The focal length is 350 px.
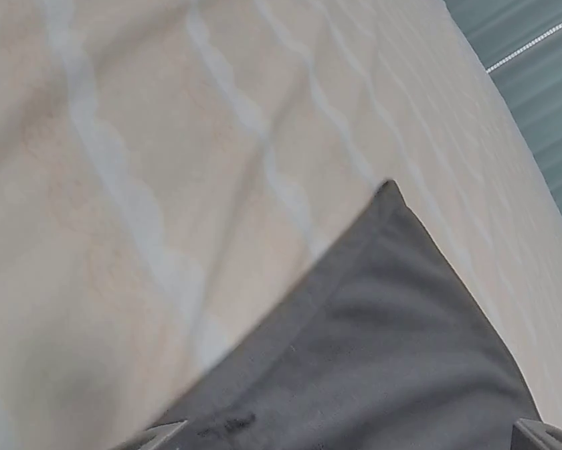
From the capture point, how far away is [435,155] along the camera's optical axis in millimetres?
330

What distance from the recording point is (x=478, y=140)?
483 millimetres

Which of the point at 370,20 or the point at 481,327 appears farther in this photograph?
the point at 370,20

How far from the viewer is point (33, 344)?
0.291 feet

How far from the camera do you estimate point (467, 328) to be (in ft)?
0.73

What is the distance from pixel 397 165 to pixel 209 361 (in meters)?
0.21

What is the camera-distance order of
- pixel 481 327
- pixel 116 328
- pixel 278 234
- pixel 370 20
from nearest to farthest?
pixel 116 328 → pixel 278 234 → pixel 481 327 → pixel 370 20

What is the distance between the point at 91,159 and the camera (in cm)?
12.3

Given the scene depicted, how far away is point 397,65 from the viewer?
1.197 ft

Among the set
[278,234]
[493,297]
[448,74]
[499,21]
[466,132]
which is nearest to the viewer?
[278,234]

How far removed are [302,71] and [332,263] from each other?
139 mm

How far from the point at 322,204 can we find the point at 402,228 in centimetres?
6.4

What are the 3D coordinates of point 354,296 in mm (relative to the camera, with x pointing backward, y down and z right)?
(-166, 35, 36)

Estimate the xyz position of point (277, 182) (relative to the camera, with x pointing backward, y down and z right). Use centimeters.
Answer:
(-17.4, -2.1, -0.2)

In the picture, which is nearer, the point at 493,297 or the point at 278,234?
the point at 278,234

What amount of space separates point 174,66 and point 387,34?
337mm

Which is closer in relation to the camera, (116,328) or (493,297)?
(116,328)

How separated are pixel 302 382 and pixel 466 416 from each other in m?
0.14

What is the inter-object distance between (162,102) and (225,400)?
0.12 metres

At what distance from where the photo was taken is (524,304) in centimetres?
34.9

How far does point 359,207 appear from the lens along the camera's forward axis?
20.8 centimetres

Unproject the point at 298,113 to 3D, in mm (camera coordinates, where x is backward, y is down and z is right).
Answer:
(-207, -67, 9)

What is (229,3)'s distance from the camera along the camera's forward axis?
0.21m
